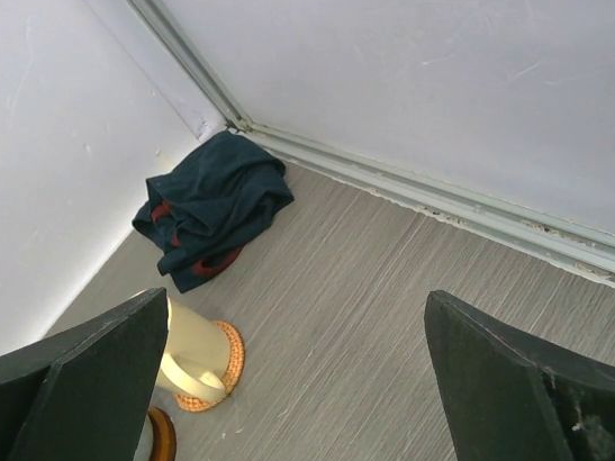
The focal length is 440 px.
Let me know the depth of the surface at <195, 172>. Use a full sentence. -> From where the picture was taken, the surface at <195, 172> is about 565mm away.
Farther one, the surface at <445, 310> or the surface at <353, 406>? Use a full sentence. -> In this photo, of the surface at <445, 310> and the surface at <353, 406>, the more distant one is the surface at <353, 406>.
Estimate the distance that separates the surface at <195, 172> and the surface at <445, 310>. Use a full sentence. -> The Euclidean distance from the surface at <195, 172> to the surface at <445, 310> measures 484mm.
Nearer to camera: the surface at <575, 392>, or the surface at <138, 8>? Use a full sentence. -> Of the surface at <575, 392> and the surface at <138, 8>, nearest the camera position is the surface at <575, 392>.
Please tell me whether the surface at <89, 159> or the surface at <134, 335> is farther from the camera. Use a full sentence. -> Out of the surface at <89, 159> and the surface at <134, 335>, the one further from the camera is the surface at <89, 159>.
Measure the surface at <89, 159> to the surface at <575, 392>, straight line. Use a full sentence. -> The distance separating the surface at <89, 159> and the surface at <575, 392> is roughly 686mm.
